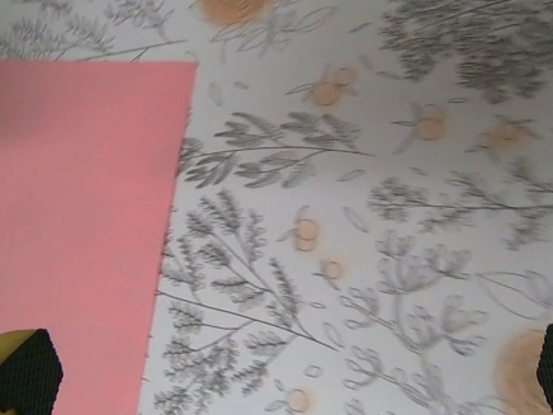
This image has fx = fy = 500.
Q: how far left-right is the pink paper at (34, 227) relative to the hand
A. left 14.1 cm
B. right 14.1 cm
A: A
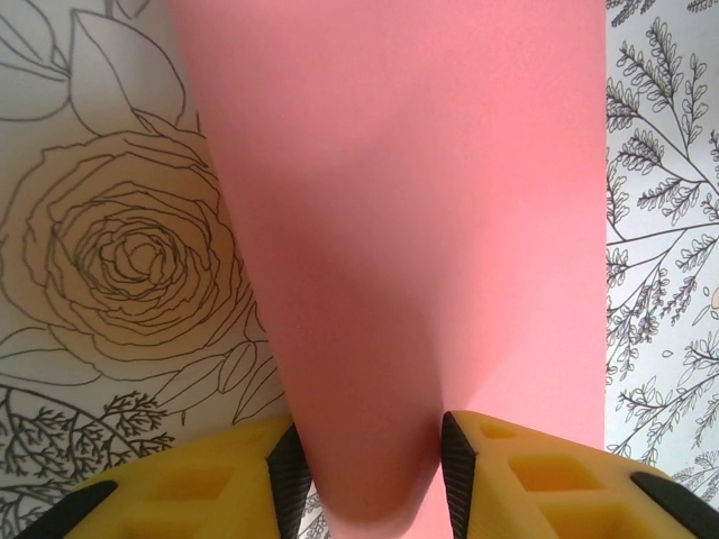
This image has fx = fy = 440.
Q: how far left-right is the pink paper at (408, 148) relative to the hand
A: Right 0.6 cm
